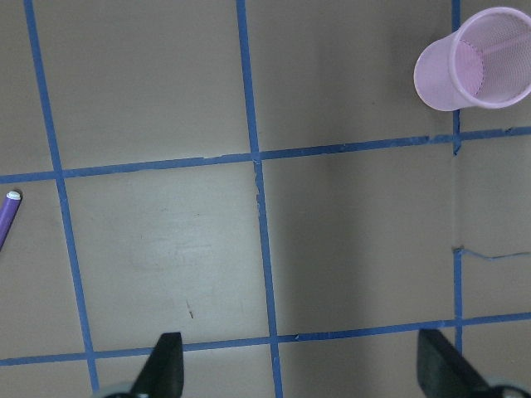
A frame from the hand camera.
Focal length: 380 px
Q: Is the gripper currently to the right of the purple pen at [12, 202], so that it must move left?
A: Yes
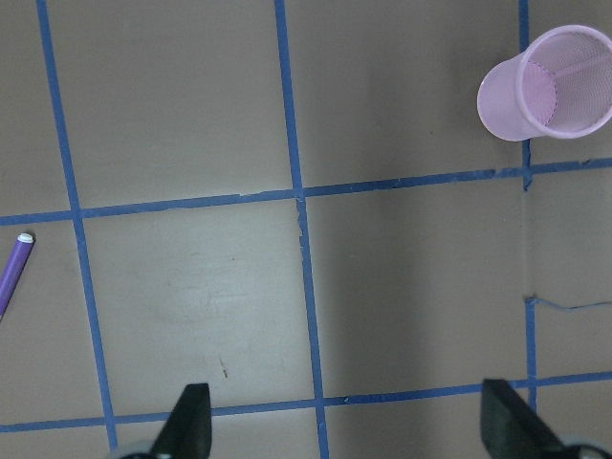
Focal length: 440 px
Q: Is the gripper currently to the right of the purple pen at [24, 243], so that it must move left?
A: Yes
